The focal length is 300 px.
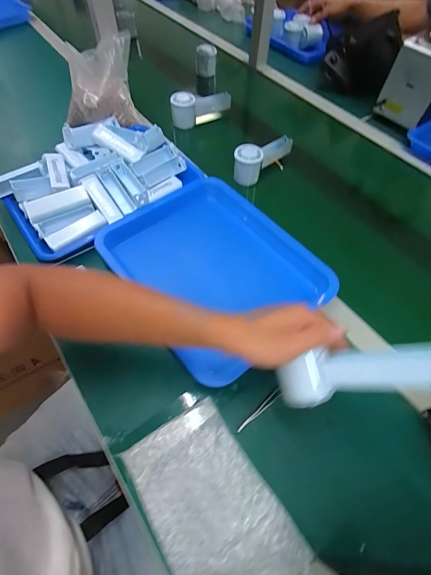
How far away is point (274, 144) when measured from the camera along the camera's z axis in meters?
0.63

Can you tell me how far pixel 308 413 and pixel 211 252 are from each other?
31.9cm

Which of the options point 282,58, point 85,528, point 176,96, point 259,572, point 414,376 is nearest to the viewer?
point 414,376

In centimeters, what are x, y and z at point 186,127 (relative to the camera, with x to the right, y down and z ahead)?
(-7.2, -39.4, 74.2)

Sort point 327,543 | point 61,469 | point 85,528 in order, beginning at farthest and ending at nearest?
point 61,469 → point 85,528 → point 327,543

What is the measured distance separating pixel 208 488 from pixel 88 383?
215mm

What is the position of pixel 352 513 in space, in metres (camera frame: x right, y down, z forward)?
(0.168, 0.275, 0.356)

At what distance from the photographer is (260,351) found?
0.28 meters

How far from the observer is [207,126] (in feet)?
2.51

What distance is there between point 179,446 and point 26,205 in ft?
1.48

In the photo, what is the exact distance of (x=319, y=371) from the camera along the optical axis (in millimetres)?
290

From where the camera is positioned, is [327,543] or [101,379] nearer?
[327,543]

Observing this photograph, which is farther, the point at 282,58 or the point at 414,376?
the point at 282,58

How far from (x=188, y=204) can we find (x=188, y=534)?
0.48 m

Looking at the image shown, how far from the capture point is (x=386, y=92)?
2.402ft

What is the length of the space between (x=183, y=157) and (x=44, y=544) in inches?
24.28

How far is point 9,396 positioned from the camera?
986mm

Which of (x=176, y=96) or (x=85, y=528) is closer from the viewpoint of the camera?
(x=85, y=528)

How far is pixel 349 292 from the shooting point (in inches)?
34.59

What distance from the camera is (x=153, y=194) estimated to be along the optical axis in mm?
558

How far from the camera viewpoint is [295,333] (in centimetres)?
27.9

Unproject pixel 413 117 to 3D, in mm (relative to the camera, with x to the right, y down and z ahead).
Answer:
(460, -395, 703)

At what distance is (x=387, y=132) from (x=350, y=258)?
323 mm
